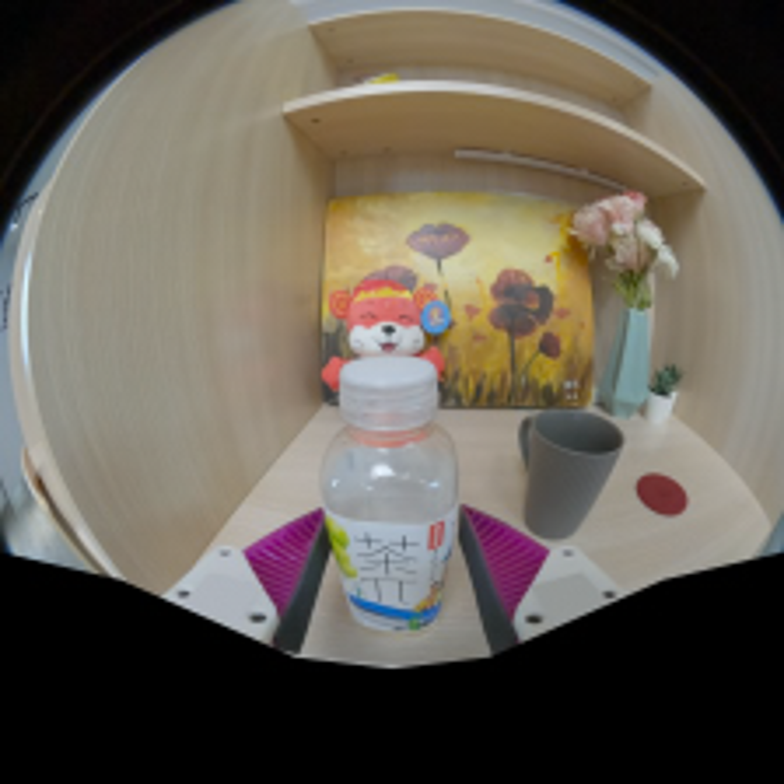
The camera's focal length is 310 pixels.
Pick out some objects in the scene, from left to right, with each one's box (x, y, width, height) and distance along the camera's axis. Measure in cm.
yellow flower painting: [322, 192, 273, 218]; 47.9 cm
red plush toy: [322, 280, 122, 112]; 42.3 cm
gray mug: [518, 410, 105, 129]; 19.4 cm
pink and white flower: [570, 192, 109, 116]; 31.1 cm
light blue vase: [598, 308, 53, 112]; 42.7 cm

